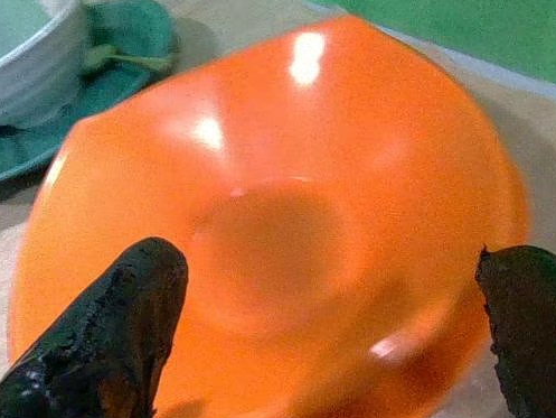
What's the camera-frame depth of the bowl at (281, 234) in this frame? 0.20 m
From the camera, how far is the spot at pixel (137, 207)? 0.21 m
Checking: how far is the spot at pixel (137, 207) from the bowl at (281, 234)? 0.07 m
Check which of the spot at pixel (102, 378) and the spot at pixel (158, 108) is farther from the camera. the spot at pixel (158, 108)
